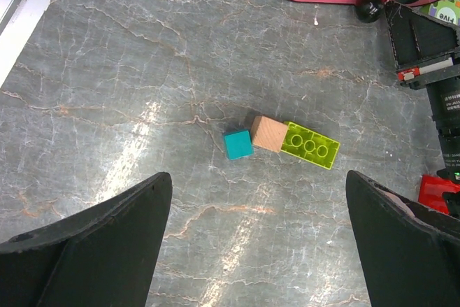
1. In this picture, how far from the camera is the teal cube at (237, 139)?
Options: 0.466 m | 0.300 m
0.300 m
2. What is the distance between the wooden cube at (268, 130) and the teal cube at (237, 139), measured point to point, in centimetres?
3.2 cm.
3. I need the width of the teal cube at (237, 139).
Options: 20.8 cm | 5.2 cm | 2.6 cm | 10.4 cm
2.6 cm
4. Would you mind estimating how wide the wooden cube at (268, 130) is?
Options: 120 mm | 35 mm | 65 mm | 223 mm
35 mm
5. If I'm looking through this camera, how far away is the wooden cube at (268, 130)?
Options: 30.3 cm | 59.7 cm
30.3 cm
